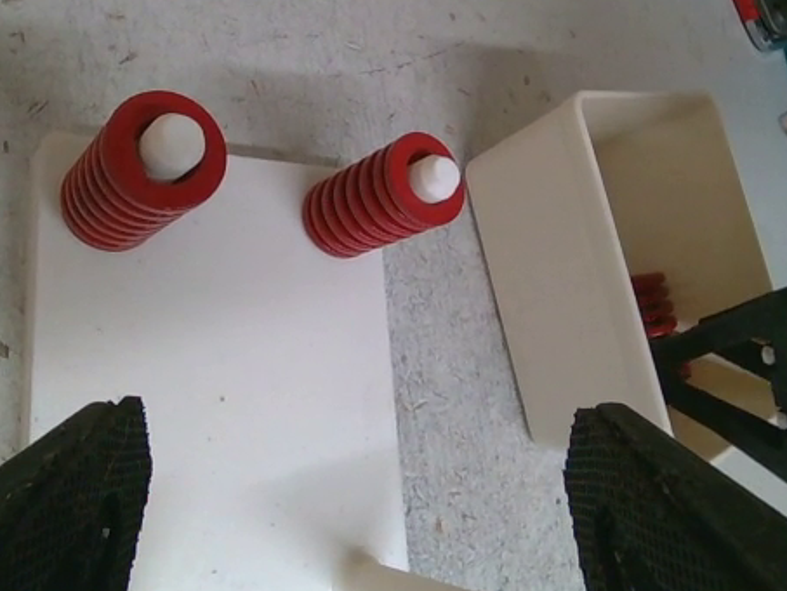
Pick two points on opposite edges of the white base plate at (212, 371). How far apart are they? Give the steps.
True span ≈ 12.0 cm
Edge pixels: (23, 372), (391, 372)
Apparent span = 391 - 23 = 368 px
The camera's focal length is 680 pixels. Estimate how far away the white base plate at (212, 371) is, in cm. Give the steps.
Depth = focal length * true span / apparent span = 680 * 12.0 / 368 = 22.2 cm
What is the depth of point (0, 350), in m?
0.187
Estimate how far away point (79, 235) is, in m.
0.190
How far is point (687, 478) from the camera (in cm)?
6.9
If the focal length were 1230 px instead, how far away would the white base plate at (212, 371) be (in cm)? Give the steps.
Depth = focal length * true span / apparent span = 1230 * 12.0 / 368 = 40.1 cm
